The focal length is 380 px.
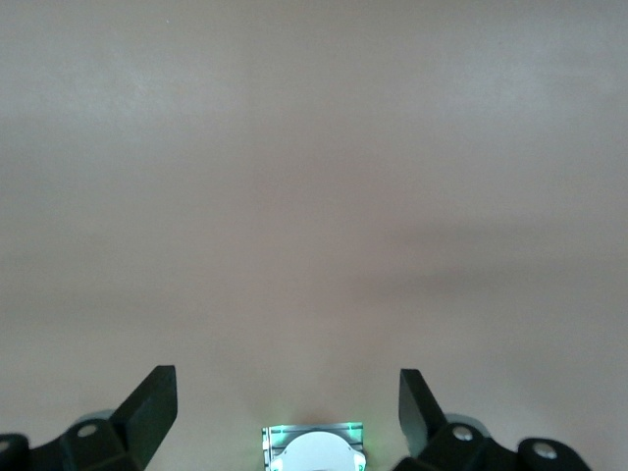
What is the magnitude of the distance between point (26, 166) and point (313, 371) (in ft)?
1.937

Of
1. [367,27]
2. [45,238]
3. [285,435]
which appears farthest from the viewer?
[285,435]

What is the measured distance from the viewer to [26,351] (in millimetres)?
674

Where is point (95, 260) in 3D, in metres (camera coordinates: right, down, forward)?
(-0.373, 0.040, 0.637)

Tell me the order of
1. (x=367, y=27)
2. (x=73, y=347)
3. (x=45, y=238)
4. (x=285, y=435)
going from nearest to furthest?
1. (x=367, y=27)
2. (x=45, y=238)
3. (x=73, y=347)
4. (x=285, y=435)

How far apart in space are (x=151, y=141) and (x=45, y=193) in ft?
0.641

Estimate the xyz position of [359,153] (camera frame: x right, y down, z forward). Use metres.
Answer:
(0.069, -0.134, 0.609)

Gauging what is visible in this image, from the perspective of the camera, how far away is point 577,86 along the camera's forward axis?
59.5 cm

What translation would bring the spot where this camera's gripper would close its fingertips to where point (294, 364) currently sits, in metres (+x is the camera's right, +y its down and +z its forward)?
(-0.029, 0.177, 0.539)

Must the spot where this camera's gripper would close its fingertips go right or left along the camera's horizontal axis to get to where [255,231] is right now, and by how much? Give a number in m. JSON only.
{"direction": "left", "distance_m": 0.091}

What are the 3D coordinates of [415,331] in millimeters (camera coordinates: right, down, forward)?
(182, 173, 695)

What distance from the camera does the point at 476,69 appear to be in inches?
22.97

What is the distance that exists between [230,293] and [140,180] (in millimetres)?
238

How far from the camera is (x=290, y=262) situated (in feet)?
2.138

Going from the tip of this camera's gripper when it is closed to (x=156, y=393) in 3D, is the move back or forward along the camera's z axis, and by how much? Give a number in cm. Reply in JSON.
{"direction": "back", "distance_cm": 3.3}

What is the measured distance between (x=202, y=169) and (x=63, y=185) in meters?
0.226

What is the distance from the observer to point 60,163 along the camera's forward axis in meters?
0.595

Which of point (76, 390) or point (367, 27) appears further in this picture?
point (76, 390)

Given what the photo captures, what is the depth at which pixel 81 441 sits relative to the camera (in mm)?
102

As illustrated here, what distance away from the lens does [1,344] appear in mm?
669

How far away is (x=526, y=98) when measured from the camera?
597mm

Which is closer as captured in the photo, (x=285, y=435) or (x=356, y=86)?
(x=356, y=86)

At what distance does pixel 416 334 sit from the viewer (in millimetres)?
697

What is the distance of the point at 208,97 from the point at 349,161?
0.240 m

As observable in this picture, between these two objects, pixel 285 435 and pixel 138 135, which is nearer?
pixel 138 135

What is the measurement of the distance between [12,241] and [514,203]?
84.3cm

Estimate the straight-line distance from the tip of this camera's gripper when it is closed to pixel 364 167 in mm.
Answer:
491
